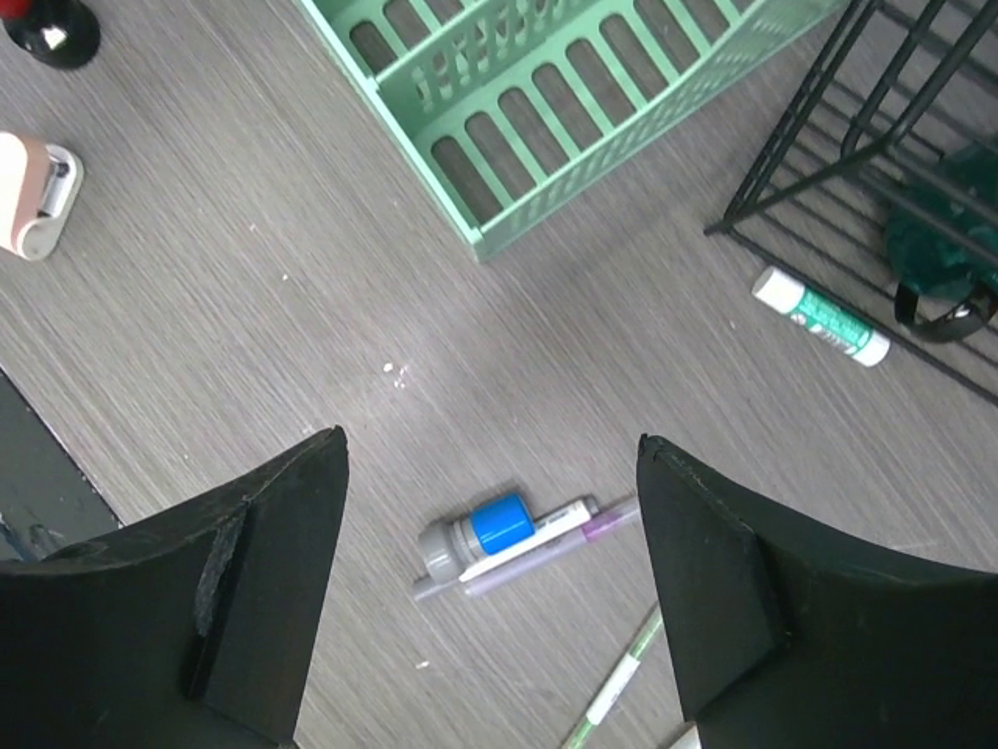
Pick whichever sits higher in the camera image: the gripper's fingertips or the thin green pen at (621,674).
the gripper's fingertips
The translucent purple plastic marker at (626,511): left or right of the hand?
right
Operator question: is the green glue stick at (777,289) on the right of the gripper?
yes
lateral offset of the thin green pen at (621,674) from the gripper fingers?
7.6cm right
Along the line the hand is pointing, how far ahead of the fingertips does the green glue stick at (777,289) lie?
roughly 17.4cm
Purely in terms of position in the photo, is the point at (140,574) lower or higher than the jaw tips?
lower
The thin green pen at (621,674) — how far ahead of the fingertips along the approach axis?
roughly 1.5cm
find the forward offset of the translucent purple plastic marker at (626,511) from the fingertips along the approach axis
roughly 8.8cm
